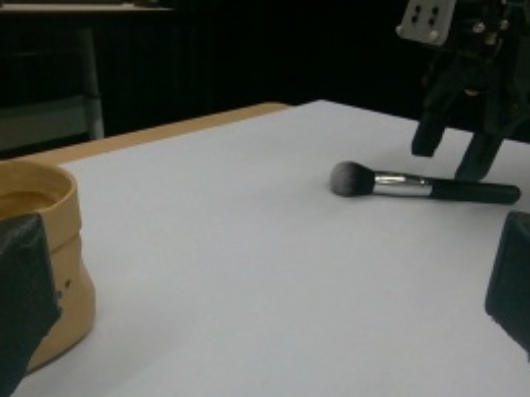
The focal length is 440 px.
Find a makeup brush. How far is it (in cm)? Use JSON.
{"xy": [355, 180], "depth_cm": 38.1}
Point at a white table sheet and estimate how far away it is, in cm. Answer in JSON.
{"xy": [296, 361], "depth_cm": 21.4}
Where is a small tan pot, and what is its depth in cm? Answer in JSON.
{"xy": [11, 188], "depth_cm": 21.6}
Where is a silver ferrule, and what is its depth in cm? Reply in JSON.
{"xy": [394, 184], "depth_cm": 38.6}
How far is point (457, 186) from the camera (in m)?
0.386
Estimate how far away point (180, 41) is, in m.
2.524
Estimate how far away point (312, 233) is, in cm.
32.9
